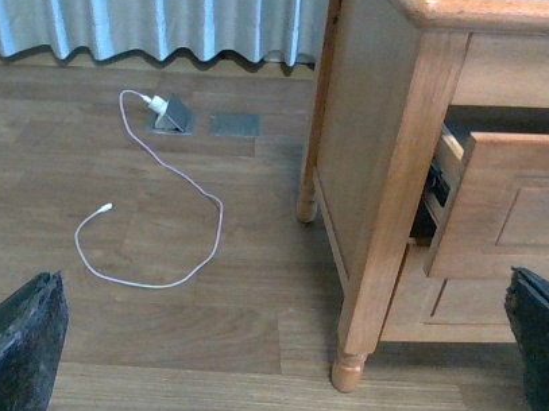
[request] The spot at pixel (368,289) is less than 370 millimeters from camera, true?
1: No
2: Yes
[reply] 1
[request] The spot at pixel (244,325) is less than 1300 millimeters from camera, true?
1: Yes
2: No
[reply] 1
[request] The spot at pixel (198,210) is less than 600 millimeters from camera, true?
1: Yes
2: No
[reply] 2
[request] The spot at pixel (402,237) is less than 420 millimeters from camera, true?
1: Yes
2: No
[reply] 2
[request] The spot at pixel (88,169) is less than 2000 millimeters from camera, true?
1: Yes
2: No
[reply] 1
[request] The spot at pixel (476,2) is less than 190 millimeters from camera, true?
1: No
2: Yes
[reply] 1
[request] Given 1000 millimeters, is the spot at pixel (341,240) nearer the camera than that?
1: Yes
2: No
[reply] 1
